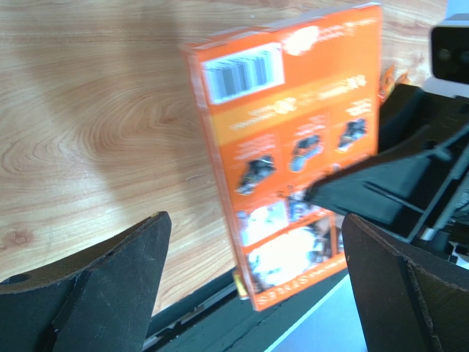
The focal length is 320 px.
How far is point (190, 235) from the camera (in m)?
0.295
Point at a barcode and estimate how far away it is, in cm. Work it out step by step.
Pixel: (243, 72)
Edges: (239, 52), (251, 93)
Apparent size = √((251 − 239)² + (93 − 52)²) = 43 px
True size ≈ 1.8 cm
Distance from the camera = focal length × true size / apparent size = 320 × 1.8 / 43 = 13.4 cm
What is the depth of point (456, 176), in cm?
19.9
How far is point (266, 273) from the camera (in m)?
0.192
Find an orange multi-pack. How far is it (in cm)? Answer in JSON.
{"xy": [284, 75], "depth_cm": 14.5}
